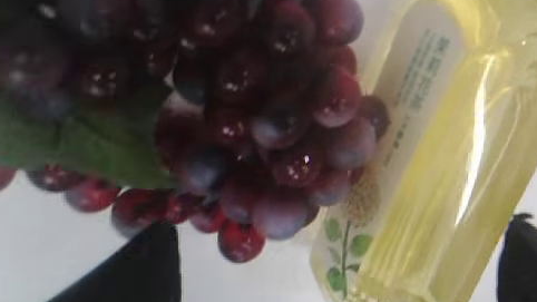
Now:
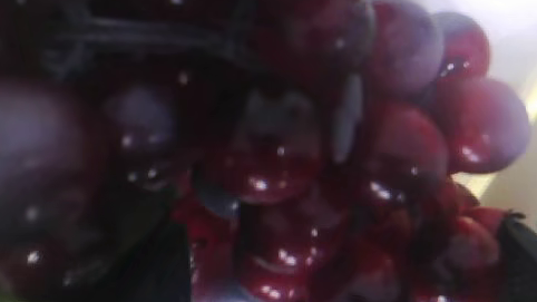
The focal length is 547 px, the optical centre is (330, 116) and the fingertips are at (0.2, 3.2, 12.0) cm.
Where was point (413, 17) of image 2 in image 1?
out of view
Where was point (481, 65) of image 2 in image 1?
out of view
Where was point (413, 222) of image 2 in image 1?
[307, 75]
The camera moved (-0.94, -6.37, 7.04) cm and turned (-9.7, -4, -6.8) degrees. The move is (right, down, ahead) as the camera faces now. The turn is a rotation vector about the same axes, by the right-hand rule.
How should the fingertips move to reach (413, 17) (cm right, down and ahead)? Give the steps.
Match in image 1: out of view, so can't triangulate
Depth by eye ~ 10.2 cm
Right of the camera = (x - centre x) * depth / focal length = (413 - 330) * 10.2 / 547 = 1.5 cm
Down from the camera = (y - centre y) * depth / focal length = (17 - 116) * 10.2 / 547 = -1.8 cm
From the fingertips = (right, down, depth) - fingertips = (1.5, -1.8, 10.2) - (0.2, 3.2, 12.0) = (1.3, -5.0, -1.8) cm
Would closing now pinch that exact spot? no
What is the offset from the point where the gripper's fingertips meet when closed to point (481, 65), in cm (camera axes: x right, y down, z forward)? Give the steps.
Match in image 1: out of view, so can't triangulate
Depth by eye ~ 11.9 cm
Right of the camera = (x - centre x) * depth / focal length = (481 - 330) * 11.9 / 547 = 3.3 cm
Down from the camera = (y - centre y) * depth / focal length = (65 - 116) * 11.9 / 547 = -1.1 cm
From the fingertips = (right, down, depth) - fingertips = (3.3, -1.1, 11.9) - (0.2, 3.2, 12.0) = (3.1, -4.3, -0.1) cm
Would closing now pinch that exact spot? no
